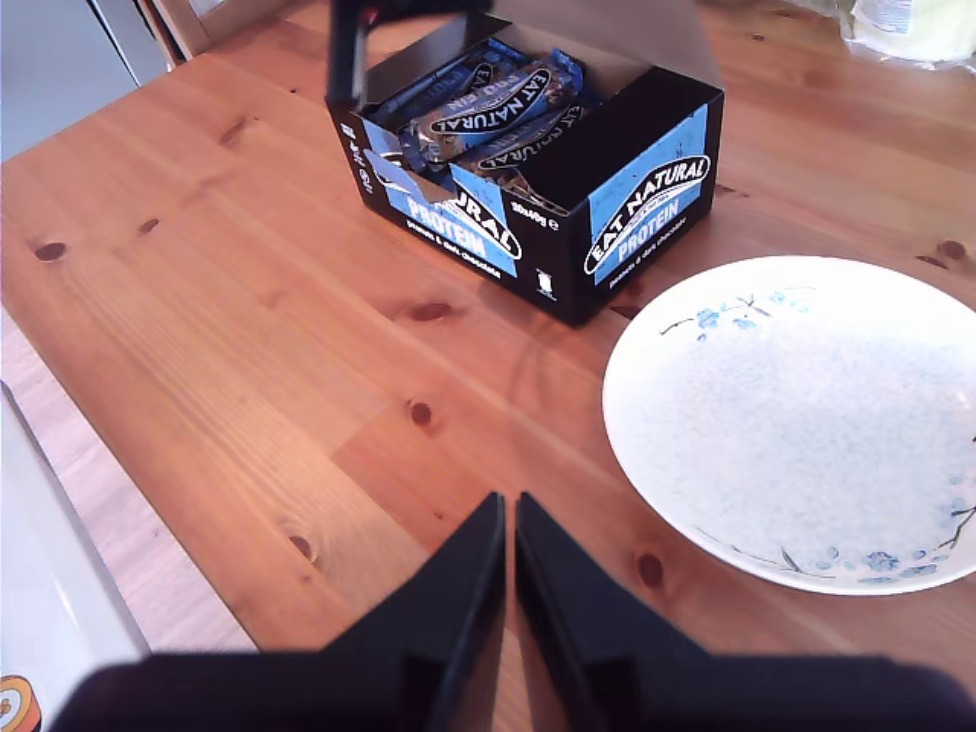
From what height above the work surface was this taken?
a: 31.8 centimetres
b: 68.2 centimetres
a

